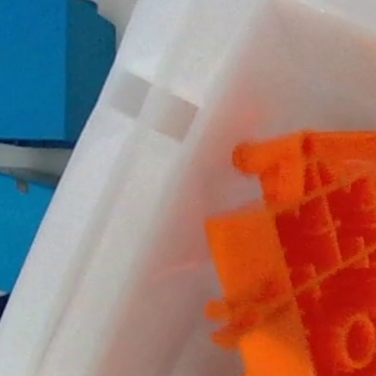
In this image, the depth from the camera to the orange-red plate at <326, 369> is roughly 10.7 centimetres.
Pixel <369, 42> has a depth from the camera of 9.7 centimetres.
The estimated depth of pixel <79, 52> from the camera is 16.4 centimetres.
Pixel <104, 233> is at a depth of 10.7 centimetres.
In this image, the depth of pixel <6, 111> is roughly 16.2 centimetres.
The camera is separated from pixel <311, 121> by 16.5 centimetres.
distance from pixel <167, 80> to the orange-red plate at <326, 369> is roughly 6.1 centimetres
